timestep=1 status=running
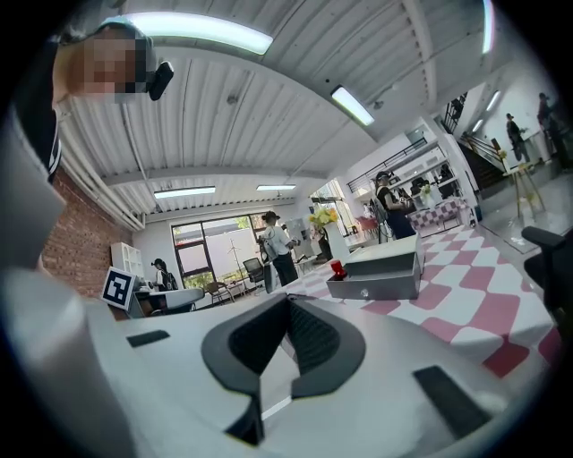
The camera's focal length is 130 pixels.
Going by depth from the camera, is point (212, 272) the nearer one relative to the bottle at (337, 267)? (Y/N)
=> N
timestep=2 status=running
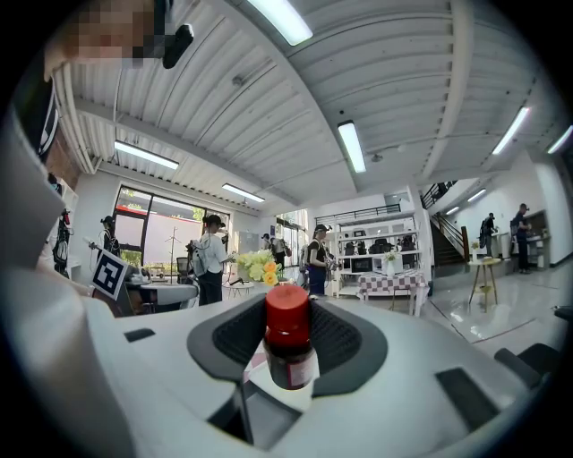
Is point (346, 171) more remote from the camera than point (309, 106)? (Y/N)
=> Y
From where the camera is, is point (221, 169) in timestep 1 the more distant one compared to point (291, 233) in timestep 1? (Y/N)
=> N
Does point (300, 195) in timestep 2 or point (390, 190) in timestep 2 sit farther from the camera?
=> point (300, 195) in timestep 2
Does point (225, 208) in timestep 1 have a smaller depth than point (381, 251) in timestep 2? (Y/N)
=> N
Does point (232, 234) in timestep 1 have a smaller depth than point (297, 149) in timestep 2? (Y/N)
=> N
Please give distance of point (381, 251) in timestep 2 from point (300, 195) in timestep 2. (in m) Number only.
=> 2.79
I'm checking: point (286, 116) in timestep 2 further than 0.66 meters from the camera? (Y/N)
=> Y
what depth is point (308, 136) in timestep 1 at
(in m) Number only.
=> 2.51
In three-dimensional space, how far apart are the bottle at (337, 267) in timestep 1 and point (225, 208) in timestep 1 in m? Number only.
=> 4.47
